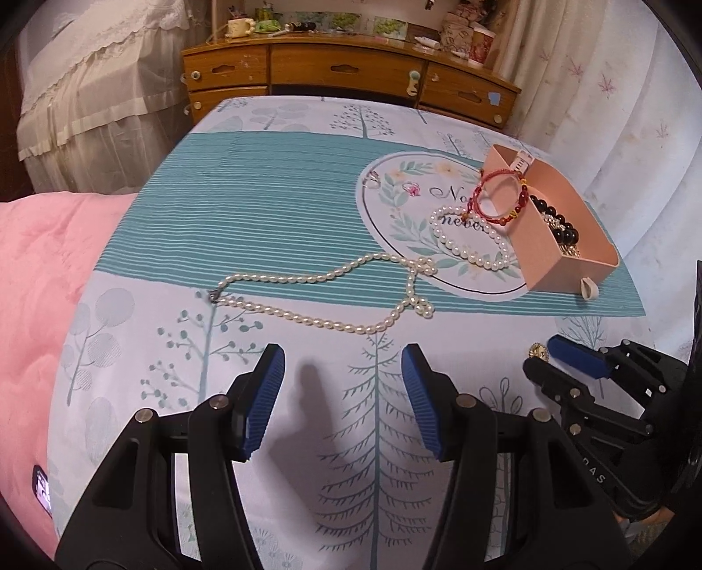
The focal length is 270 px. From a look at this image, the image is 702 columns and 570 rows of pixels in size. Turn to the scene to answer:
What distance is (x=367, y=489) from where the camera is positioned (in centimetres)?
10.9

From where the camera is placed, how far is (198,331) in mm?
150

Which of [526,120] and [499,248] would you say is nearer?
[499,248]

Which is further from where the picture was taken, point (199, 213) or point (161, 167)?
point (161, 167)

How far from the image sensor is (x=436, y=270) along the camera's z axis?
19.2cm

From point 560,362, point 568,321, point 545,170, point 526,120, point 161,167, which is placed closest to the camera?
point 560,362

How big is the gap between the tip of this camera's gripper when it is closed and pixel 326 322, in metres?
0.035

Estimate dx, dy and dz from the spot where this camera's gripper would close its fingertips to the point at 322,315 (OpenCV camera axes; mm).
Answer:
(-13, -10, 35)

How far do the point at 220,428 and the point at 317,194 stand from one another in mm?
205

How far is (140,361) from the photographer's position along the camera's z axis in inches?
5.16

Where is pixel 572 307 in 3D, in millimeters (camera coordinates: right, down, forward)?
(218, 31, 189)

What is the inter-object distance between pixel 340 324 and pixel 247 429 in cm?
10.0

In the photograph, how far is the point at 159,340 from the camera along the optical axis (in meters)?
0.141

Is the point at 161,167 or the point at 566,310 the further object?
the point at 161,167

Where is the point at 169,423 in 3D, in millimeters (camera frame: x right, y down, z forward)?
(-58, 50, 66)

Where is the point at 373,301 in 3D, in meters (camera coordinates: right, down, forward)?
(0.019, 0.017, 0.175)

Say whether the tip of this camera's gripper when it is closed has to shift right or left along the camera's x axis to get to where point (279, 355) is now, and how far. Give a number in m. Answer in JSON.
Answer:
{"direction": "left", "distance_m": 0.028}

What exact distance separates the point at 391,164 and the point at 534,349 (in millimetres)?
227

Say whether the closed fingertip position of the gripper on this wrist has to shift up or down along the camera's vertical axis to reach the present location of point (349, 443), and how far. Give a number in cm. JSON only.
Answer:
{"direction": "down", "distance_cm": 5.5}

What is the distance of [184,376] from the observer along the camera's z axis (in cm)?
13.2

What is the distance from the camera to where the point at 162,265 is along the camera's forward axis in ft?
0.569

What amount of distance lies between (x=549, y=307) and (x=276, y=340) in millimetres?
224

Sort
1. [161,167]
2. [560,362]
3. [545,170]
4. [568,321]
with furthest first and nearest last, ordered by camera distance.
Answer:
1. [545,170]
2. [161,167]
3. [568,321]
4. [560,362]

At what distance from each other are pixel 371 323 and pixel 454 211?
0.142 m

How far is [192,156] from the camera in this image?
0.258 m

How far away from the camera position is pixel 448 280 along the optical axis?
0.190 metres

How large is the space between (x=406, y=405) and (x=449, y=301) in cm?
8.0
